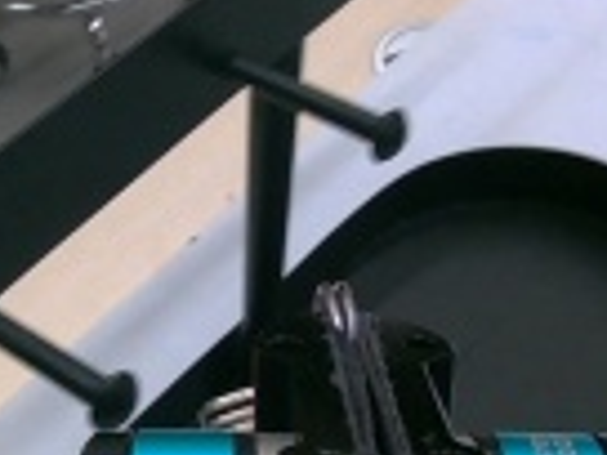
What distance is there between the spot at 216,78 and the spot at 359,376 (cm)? 10.1 centimetres.
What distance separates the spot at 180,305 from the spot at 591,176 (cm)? 16.4 centimetres.
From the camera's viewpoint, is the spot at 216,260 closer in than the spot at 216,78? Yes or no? No.
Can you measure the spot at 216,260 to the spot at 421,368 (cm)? 29.3 centimetres.
